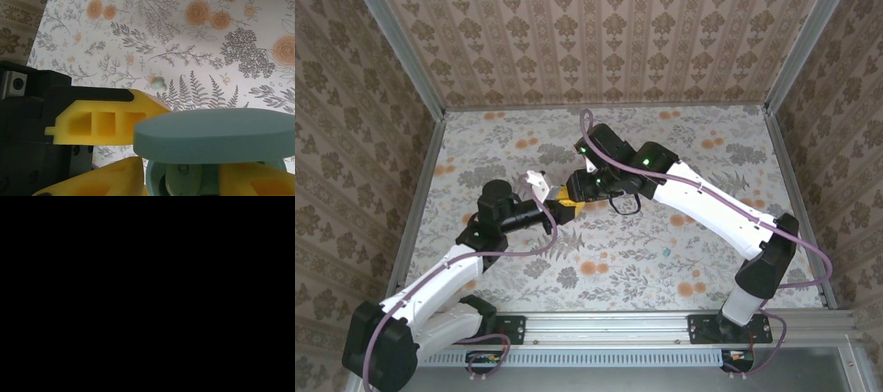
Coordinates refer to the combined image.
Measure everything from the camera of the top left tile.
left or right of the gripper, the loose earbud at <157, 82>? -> Left.
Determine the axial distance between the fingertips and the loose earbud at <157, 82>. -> Around 27.1 cm.
